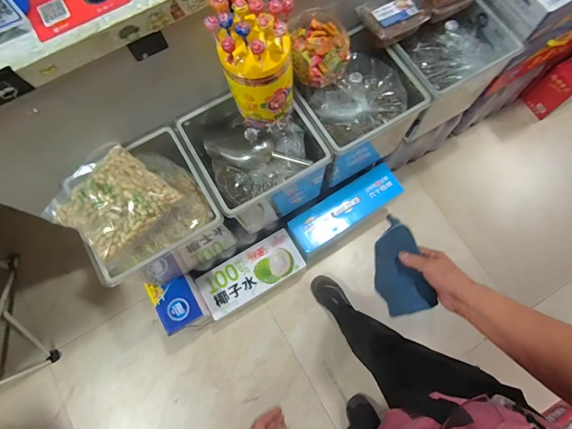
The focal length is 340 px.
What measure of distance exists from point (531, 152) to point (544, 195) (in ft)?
0.701

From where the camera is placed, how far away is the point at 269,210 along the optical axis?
1260 millimetres

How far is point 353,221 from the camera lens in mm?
1208

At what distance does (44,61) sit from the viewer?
0.588 meters

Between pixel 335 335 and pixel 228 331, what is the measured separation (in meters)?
0.423

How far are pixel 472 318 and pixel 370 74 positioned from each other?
2.320 feet

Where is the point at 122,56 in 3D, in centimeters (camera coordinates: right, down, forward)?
(-38.3, -37.3, 83.1)

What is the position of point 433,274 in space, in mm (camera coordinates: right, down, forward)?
(222, 89, 502)

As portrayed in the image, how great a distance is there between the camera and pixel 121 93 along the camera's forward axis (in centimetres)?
88.2

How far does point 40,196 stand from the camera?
0.870 metres

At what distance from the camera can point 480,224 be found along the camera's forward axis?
1.524 meters

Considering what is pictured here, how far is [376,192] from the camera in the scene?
1.197m

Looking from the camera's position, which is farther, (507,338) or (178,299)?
(178,299)

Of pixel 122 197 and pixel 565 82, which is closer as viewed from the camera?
pixel 122 197

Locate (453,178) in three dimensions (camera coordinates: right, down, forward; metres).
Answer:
(0.762, -0.162, 1.520)

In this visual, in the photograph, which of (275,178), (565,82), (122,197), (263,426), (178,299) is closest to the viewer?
(263,426)

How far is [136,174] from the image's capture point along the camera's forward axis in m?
0.808

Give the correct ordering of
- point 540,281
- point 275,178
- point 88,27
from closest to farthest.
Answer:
point 88,27, point 275,178, point 540,281

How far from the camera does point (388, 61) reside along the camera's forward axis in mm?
913

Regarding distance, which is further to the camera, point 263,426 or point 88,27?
point 88,27

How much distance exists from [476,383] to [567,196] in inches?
55.05

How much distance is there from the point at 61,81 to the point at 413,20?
850 mm

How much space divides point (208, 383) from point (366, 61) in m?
1.275
